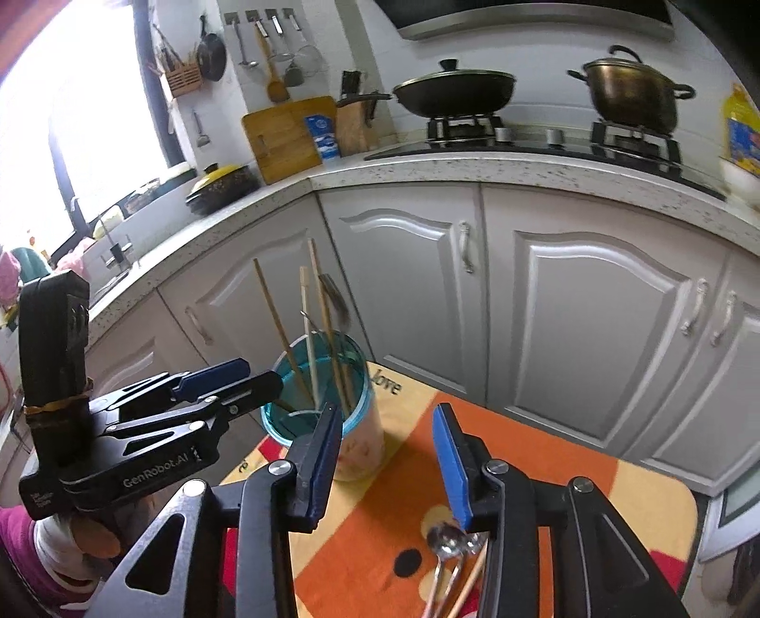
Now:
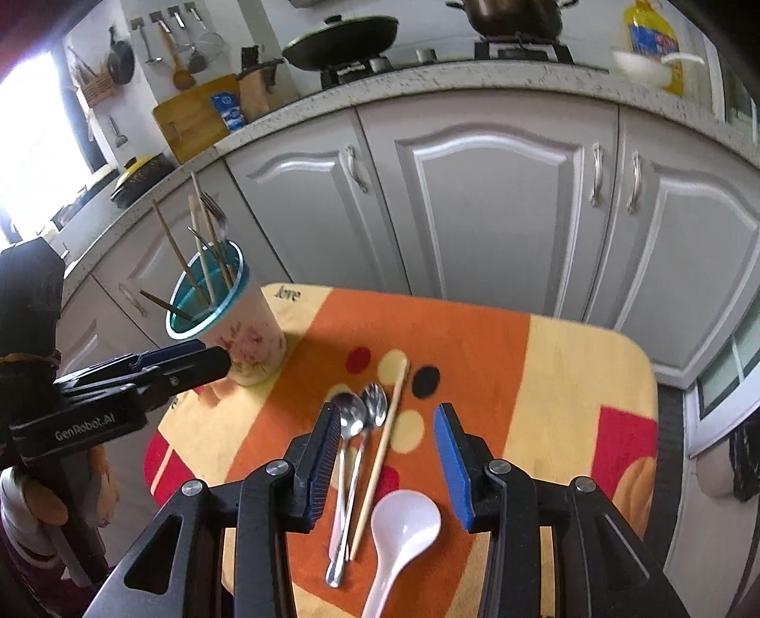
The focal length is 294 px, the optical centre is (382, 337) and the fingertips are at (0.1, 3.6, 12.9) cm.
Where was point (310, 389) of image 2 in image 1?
[407, 503]
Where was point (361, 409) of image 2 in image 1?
[462, 538]
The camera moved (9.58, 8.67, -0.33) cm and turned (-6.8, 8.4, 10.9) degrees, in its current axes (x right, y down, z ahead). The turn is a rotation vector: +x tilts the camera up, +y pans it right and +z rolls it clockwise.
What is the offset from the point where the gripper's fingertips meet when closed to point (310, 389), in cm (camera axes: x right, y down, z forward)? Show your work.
In image 1: (407, 503)
Lens distortion: too large to triangulate
Depth ≈ 31.2 cm
Right of the camera ≈ -7.9 cm
Down from the camera ≈ 5.7 cm
Offset = (right, down, depth) − fingertips = (-7.9, 5.7, 31.2) − (0.1, 3.6, 12.9) = (-8.0, 2.1, 18.3) cm
Between the fingers? no
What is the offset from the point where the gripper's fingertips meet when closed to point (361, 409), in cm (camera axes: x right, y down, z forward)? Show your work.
In image 1: (462, 538)
Lens distortion: too large to triangulate
Depth ≈ 26.9 cm
Right of the camera = (x − centre x) × depth ÷ focal length = (361 − 382) × 26.9 ÷ 294 = -1.9 cm
Down from the camera = (y − centre y) × depth ÷ focal length = (409 − 337) × 26.9 ÷ 294 = 6.6 cm
Offset = (right, down, depth) − fingertips = (-1.9, 6.6, 26.9) − (0.1, 3.6, 12.9) = (-2.0, 3.0, 14.0) cm
Between the fingers? no
